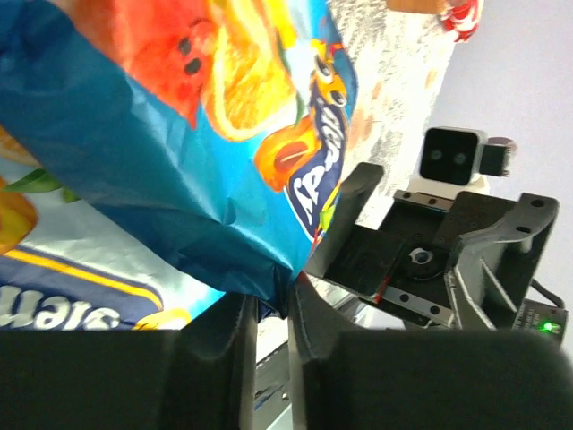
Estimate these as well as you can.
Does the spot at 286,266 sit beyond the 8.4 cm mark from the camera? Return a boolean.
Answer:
True
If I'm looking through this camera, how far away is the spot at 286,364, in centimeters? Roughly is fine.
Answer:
43 cm
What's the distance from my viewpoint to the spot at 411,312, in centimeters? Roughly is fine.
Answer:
25 cm
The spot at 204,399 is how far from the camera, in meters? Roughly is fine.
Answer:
0.05 m
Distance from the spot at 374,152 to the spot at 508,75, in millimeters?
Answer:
410 mm
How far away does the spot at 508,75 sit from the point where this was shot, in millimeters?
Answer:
699 mm
